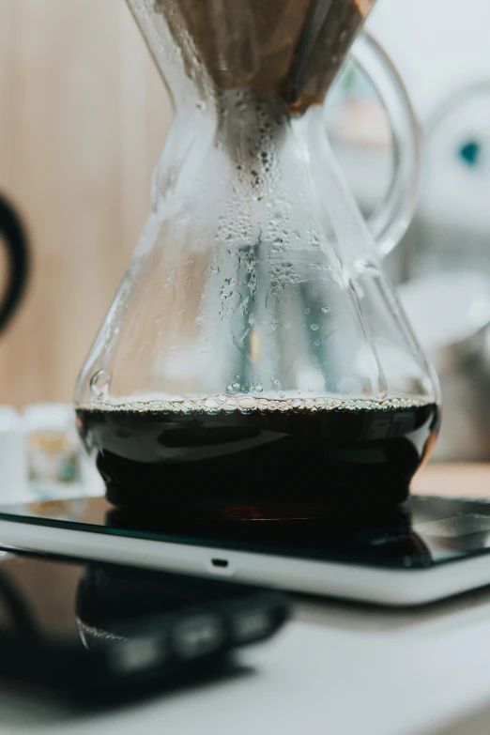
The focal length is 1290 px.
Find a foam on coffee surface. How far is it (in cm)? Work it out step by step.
Location: (254, 404)
Edge pixels: (77, 406), (432, 401)
Apparent size = sqrt((432 - 77)**2 + (406 - 401)**2) = 355 px
Real size ~ 12.6 cm
Distance from the camera = focal length * real size / apparent size = 1290 * 12.6 / 355 = 45.8 cm
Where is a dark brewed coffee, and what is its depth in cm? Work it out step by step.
Location: (260, 455)
Edge pixels: (97, 458), (429, 447)
Apparent size = sqrt((429 - 97)**2 + (458 - 447)**2) = 332 px
Real size ~ 11.7 cm
Distance from the camera = focal length * real size / apparent size = 1290 * 11.7 / 332 = 45.5 cm
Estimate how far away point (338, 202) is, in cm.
51.0
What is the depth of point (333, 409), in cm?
45.4
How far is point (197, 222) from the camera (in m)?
0.50
